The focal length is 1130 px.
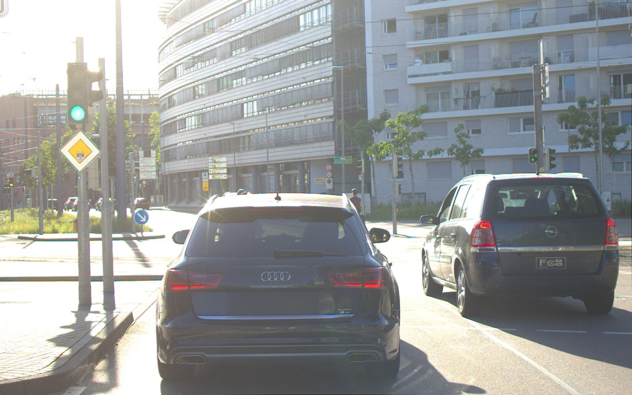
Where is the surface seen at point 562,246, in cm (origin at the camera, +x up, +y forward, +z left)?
(-54, 1170, -258)

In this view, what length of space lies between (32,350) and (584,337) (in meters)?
5.23

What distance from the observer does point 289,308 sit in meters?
7.52

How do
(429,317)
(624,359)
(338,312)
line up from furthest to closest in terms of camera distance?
1. (429,317)
2. (624,359)
3. (338,312)

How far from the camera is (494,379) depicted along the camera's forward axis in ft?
28.9

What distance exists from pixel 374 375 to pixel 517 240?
3669mm

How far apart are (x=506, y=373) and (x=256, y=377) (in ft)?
7.62

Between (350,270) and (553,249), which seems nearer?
(350,270)

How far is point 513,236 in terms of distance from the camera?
462 inches

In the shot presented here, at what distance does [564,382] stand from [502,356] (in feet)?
3.76

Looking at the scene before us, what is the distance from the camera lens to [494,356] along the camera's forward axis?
9.86 metres

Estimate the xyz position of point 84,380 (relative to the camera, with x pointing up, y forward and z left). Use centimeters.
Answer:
(-142, 860, 175)

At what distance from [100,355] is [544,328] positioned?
4781 mm

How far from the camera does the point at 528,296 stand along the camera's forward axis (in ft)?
38.6

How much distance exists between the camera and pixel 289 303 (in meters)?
7.52

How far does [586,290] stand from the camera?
38.4 ft

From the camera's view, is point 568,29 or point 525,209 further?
point 568,29

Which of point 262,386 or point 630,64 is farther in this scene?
point 630,64

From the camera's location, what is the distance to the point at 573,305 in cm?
1379

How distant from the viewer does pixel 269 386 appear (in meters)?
7.85

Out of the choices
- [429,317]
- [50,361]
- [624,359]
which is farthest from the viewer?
[429,317]

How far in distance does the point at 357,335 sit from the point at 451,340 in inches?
141

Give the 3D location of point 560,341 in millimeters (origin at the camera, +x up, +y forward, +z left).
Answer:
(-1408, 10837, -2366)
